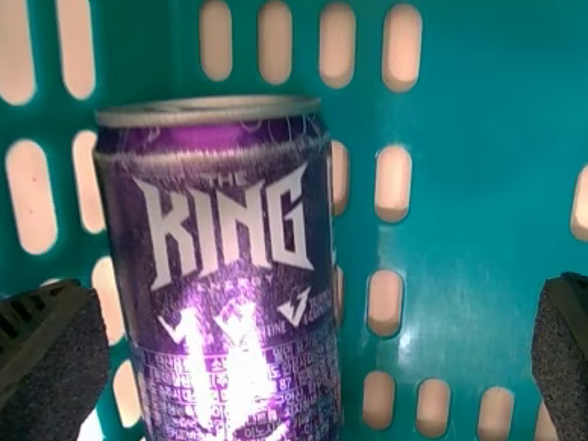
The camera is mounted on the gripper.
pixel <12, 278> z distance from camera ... 0.14m
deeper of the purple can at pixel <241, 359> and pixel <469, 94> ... Pixel <469, 94>
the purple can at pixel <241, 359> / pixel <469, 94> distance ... 0.09m
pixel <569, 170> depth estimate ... 0.15m
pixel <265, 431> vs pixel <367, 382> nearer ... Pixel <265, 431>
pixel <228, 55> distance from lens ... 0.17m
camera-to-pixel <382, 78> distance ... 0.16m
